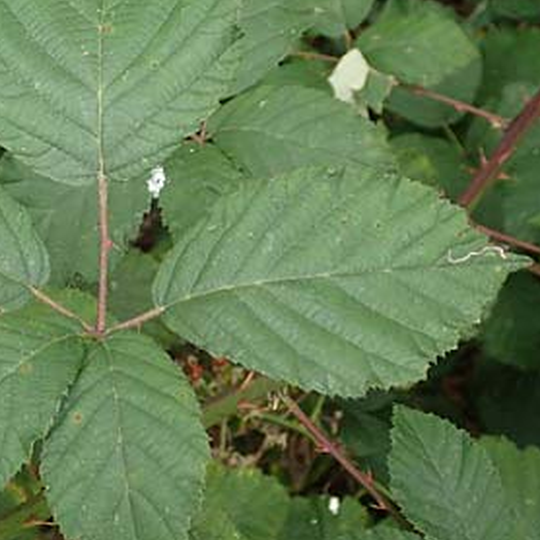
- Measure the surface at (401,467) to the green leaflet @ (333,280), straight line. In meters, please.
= 0.110
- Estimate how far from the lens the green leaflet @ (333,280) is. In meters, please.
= 0.461
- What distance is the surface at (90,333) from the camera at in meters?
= 0.470
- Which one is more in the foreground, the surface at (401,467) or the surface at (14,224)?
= surface at (14,224)
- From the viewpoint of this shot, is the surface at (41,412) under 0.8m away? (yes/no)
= Yes
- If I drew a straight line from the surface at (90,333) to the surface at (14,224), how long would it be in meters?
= 0.035
